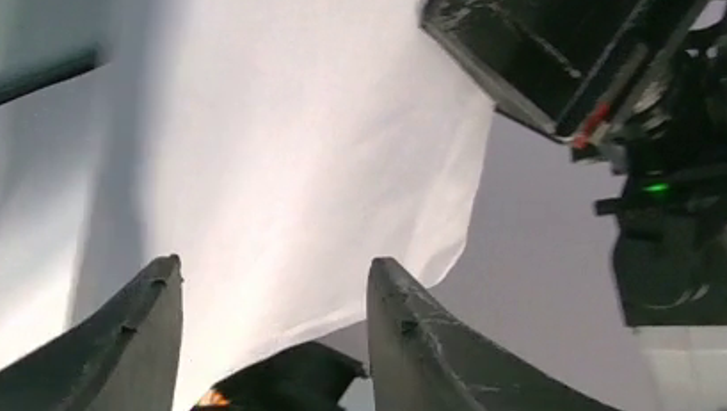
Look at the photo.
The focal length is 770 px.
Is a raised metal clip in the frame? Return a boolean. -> false
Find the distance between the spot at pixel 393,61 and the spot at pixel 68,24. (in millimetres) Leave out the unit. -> 137
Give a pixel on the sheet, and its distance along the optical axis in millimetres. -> 306,9, 225 millimeters
